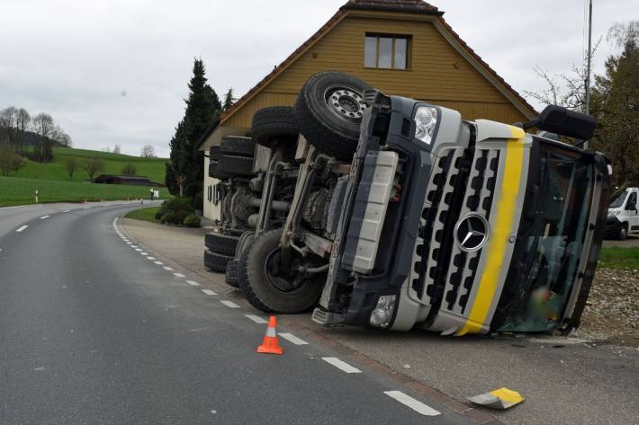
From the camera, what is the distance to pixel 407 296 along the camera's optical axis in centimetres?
613

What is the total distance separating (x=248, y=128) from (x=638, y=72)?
12.6m

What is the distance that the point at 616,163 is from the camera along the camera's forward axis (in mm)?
15211

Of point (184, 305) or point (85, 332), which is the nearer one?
point (85, 332)

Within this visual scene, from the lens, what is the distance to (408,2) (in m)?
22.3

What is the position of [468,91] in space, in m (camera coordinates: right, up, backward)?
(5.14, 4.19, -22.56)

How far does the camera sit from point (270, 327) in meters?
5.98

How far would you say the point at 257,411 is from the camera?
4.22 meters

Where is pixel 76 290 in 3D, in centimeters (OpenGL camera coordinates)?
(-351, -113, -946)

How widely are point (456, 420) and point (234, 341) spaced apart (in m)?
2.75

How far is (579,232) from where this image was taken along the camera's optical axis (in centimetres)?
650

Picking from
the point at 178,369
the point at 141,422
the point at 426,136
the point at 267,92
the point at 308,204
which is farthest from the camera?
the point at 267,92

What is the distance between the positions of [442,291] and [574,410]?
1900 mm

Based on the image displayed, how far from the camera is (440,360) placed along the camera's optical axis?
5.73 metres

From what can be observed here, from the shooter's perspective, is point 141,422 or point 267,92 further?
point 267,92

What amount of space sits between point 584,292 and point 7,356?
5445 mm

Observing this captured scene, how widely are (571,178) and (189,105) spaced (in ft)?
148

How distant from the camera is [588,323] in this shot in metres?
8.27

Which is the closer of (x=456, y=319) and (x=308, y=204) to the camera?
(x=456, y=319)

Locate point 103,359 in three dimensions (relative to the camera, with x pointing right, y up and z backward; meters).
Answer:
(-1.80, -1.23, -5.45)

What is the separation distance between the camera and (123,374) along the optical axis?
5.02m

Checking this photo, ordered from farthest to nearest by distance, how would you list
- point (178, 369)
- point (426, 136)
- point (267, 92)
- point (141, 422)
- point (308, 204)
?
point (267, 92) → point (308, 204) → point (426, 136) → point (178, 369) → point (141, 422)

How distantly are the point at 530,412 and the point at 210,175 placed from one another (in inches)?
366
